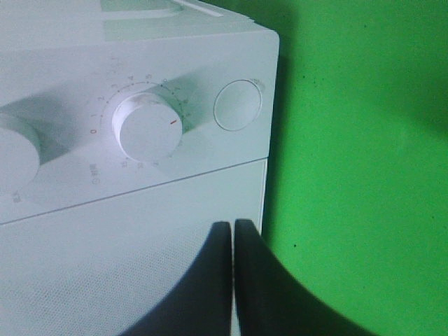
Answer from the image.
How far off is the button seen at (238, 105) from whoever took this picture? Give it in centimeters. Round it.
23 centimeters
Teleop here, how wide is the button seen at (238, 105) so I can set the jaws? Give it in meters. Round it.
0.03 meters
